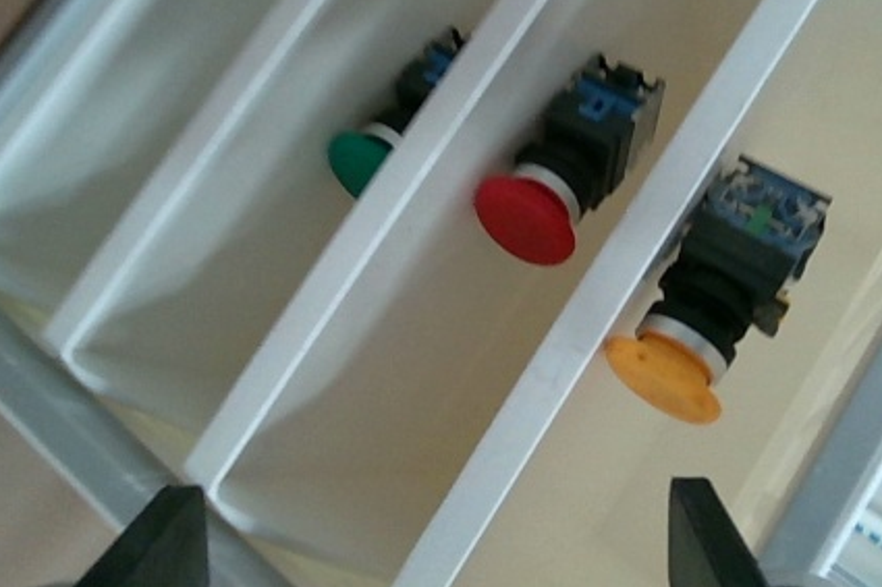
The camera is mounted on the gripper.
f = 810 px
- To carry the red button at (x=528, y=216) over to the orange-yellow button at (x=671, y=372), should the arm head toward the left side of the frame?
- No.
- Knock the orange-yellow button at (x=671, y=372) into the red button at (x=528, y=216): which way does the red button at (x=528, y=216) go on camera, left or right?
- Left.
